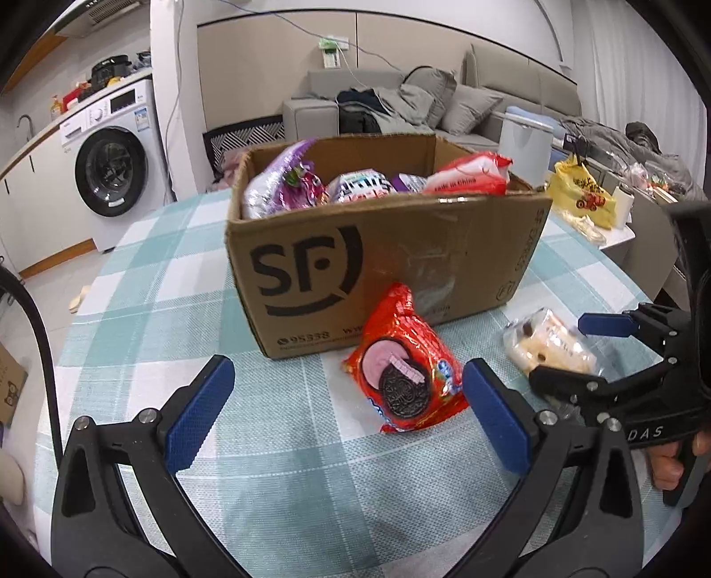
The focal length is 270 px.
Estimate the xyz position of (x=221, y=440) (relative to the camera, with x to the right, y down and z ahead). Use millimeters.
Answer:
(-95, 120, 162)

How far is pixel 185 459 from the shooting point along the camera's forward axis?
61 millimetres

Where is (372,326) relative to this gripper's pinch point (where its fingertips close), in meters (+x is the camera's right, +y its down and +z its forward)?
(0.016, -0.003, 0.054)

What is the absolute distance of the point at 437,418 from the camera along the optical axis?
14.7 centimetres

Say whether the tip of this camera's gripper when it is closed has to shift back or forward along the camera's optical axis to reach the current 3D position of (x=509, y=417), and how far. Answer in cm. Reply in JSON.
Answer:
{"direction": "back", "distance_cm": 6.3}

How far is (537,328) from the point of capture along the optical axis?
196mm

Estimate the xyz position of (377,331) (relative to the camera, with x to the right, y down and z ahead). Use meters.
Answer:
(0.018, 0.033, 0.174)

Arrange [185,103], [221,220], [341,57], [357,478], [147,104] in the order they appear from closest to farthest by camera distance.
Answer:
[357,478] < [221,220] < [147,104] < [185,103] < [341,57]

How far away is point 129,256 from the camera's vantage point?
36.2cm

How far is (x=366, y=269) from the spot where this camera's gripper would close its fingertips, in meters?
0.062

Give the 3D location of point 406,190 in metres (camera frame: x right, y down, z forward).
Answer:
(0.061, -0.096, 0.279)

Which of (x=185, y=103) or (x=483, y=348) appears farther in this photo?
(x=185, y=103)

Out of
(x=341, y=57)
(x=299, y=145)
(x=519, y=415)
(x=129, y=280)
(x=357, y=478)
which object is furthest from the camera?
(x=341, y=57)

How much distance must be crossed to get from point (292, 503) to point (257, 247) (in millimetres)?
163

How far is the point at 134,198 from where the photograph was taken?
4.308 feet

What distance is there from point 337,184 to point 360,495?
0.881 ft

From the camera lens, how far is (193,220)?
443 mm

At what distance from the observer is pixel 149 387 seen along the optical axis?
19.0cm

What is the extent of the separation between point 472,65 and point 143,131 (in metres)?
3.022

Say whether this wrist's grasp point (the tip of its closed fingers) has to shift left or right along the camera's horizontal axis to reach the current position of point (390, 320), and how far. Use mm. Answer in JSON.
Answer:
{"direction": "right", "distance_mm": 26}

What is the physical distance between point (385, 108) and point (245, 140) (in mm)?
1307

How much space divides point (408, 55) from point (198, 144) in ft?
7.052

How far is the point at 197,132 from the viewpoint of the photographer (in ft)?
5.552

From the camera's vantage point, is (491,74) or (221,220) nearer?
(221,220)

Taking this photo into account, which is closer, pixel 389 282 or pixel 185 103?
pixel 389 282

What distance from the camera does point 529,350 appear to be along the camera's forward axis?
0.188 m

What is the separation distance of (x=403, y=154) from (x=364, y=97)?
176.8 cm
